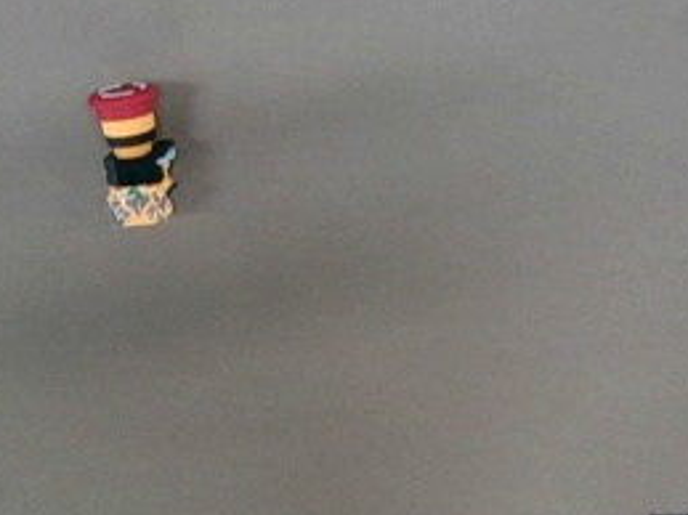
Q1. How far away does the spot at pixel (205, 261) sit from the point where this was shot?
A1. That's 621 mm.

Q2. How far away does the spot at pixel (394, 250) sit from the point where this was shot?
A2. That's 608 mm.

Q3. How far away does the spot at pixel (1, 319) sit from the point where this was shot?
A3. That's 646 mm.

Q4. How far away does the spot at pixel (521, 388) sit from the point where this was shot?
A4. That's 628 mm.

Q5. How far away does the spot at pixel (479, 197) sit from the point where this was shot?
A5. That's 593 mm.

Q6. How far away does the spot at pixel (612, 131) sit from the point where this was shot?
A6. That's 573 mm.

